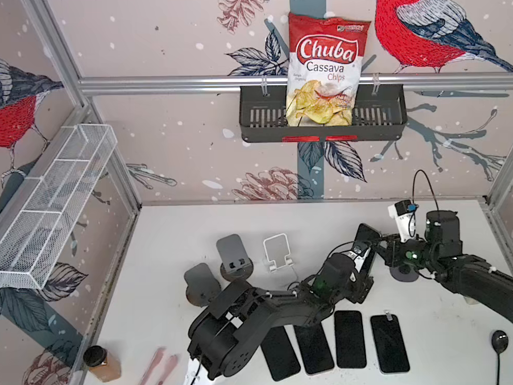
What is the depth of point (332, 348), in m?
0.91
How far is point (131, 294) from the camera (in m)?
1.02
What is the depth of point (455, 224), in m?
0.74
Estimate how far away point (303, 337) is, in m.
0.93
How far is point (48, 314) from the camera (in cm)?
86.1
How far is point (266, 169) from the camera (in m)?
1.19
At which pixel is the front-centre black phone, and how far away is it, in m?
(387, 333), 0.943 m
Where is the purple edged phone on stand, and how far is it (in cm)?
(316, 356), 90.2 cm
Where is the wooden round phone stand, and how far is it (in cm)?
(236, 264), 101.1 cm
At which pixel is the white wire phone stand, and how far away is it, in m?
(277, 248), 0.997 m
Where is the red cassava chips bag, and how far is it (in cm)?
(321, 91), 87.9 cm
